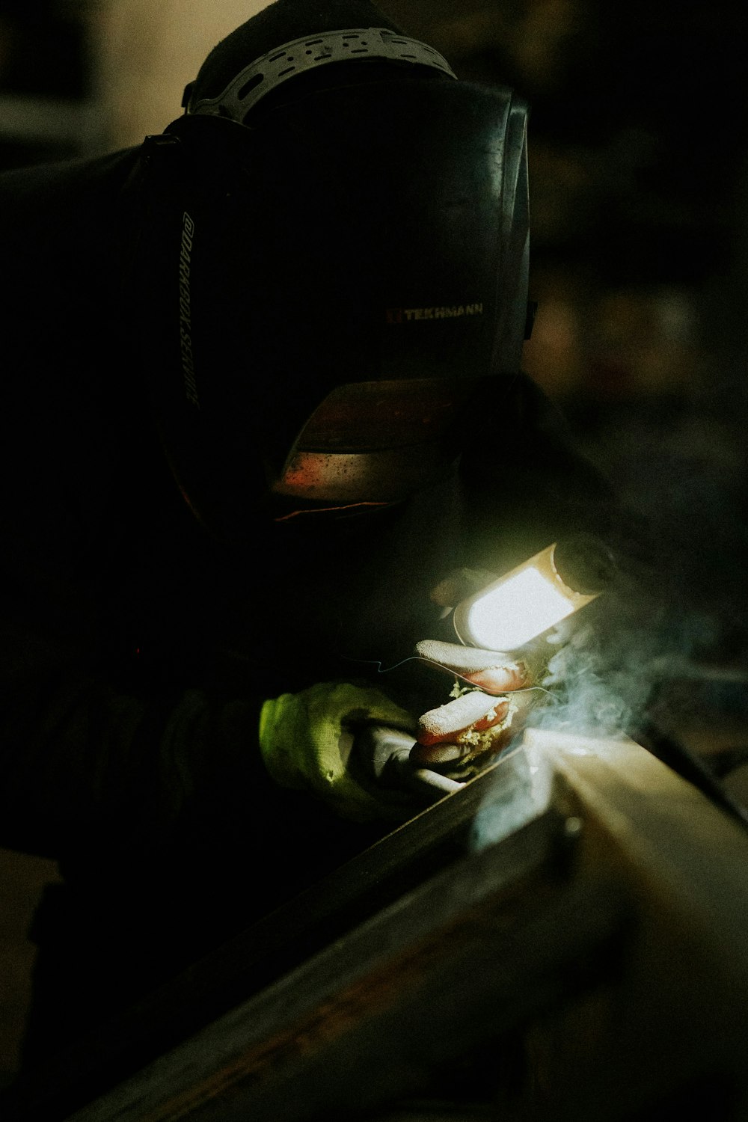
camera range to the helmet headband: 738 mm
